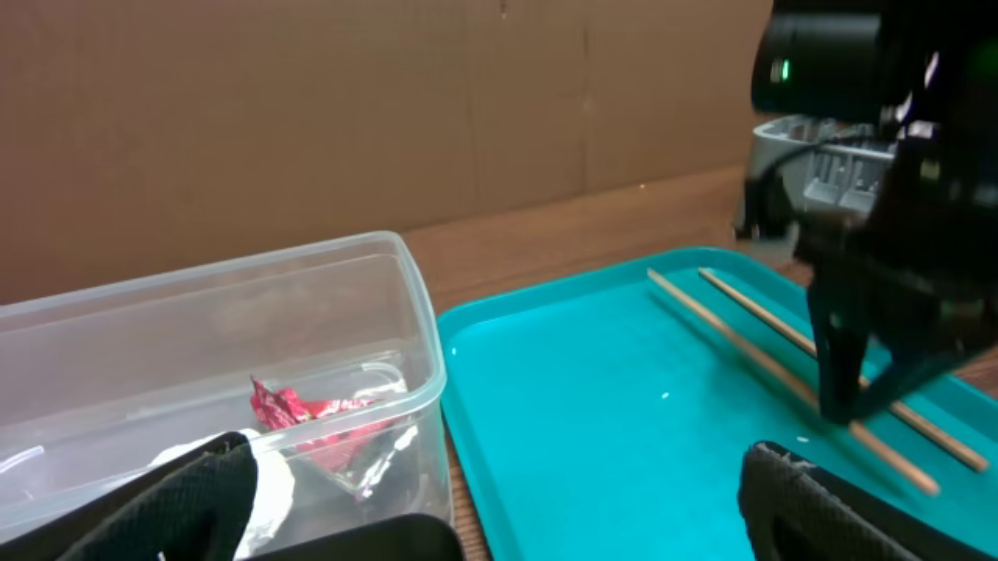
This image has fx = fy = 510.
distance camera the chopstick @ (x=895, y=460)
Looks like 274 mm.
In the wrist camera's image, what's the vertical gap between the chopstick @ (x=895, y=460) and the gripper's pointing direction?
Nudge it 136 mm down.
Tell me whether the teal tray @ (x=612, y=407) is left or right of the end effector.
Right, I think.
Tell me which way, left or right, the TCP should go for the chopstick @ (x=895, y=460).
I'd say right.
